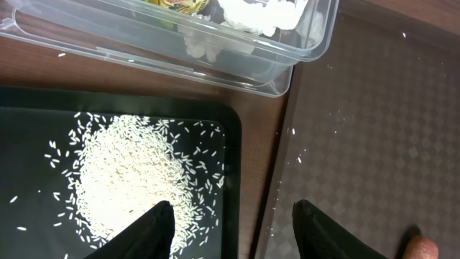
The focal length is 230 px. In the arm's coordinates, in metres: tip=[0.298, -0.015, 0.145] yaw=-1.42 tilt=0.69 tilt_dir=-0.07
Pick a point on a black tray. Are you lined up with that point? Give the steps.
Black tray: at (37, 111)
Where the gripper would land if lowered straight down: (204, 192)
Offset right in the picture ≈ -0.169 m
Offset up in the picture ≈ 0.078 m
Picture right, in the arm's axes = (cos(yaw), sin(yaw)) = (cos(-1.42), sin(-1.42)) = (0.150, -0.989)
Picture up, in the arm's axes = (-sin(yaw), cos(yaw)) = (0.989, 0.150)
Move = offset right × picture right + offset up × picture up = -0.169 × (0.150, -0.989) + 0.078 × (0.989, 0.150) = (0.052, 0.179) m
New position = tip + move = (0.298, -0.015) + (0.052, 0.179) = (0.350, 0.164) m
Length of the move = √(0.052² + 0.179²) = 0.186 m
Lined up (within 0.02 m)? 0.186 ≥ 0.02, so no
